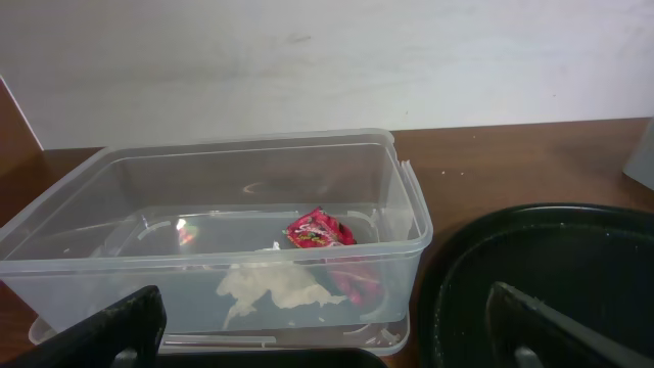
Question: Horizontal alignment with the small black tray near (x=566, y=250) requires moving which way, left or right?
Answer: Pretty sure it's right.

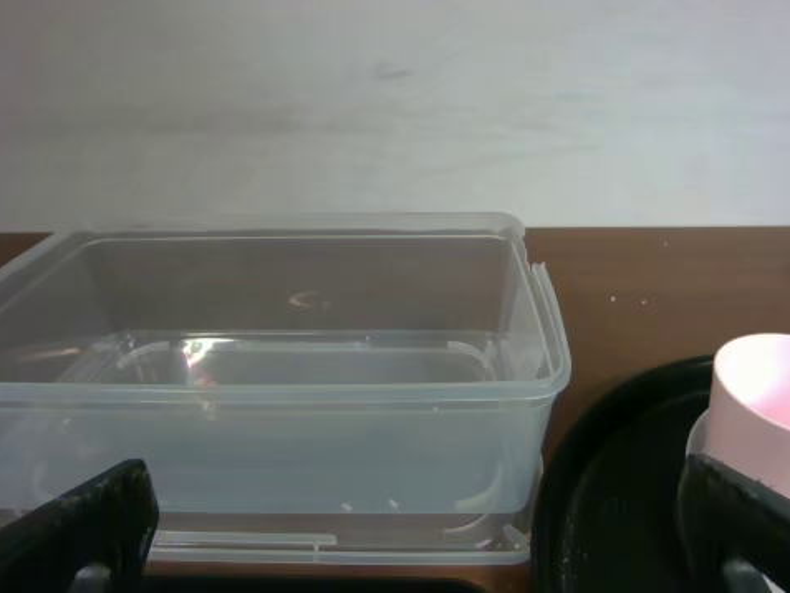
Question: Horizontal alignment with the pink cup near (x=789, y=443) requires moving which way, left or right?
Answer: Pretty sure it's right.

